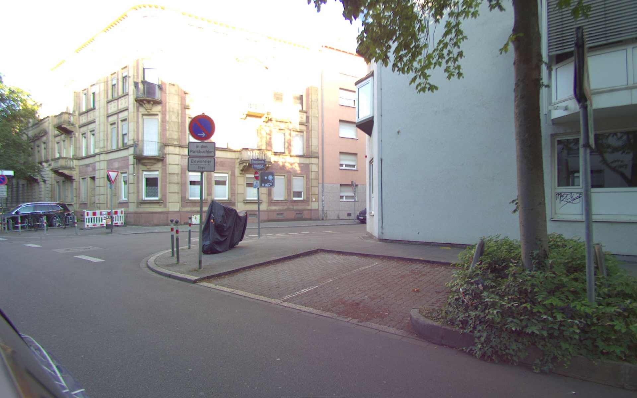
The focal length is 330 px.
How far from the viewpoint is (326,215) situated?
27.6 meters

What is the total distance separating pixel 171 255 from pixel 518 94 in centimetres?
884

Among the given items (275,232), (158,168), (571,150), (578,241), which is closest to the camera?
(578,241)

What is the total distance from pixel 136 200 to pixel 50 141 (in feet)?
56.9

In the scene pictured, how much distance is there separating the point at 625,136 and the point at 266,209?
65.2 feet

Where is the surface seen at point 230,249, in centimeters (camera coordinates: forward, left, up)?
(1046, 262, -159)

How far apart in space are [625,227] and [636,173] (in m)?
11.2

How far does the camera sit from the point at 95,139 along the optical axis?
2531 centimetres

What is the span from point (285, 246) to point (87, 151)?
77.0 feet

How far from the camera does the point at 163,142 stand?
70.2 ft

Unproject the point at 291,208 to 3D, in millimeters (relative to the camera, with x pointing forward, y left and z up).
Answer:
(26032, 1759, -792)

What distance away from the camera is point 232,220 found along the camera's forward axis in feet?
33.4

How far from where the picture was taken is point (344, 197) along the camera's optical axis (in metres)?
28.9

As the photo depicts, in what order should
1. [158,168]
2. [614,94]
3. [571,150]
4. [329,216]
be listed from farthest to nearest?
[329,216] → [158,168] → [571,150] → [614,94]

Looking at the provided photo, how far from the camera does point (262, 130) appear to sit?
24.7m

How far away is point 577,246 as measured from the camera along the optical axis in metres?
4.17

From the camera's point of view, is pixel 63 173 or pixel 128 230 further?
pixel 63 173

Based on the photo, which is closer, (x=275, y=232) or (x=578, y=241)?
(x=578, y=241)

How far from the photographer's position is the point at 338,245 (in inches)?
411

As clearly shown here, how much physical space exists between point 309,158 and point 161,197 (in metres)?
11.4

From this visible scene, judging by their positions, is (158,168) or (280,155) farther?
(280,155)

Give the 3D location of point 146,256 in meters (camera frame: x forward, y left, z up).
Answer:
(9.73, 4.91, -1.69)

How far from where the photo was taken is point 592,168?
3.21 metres
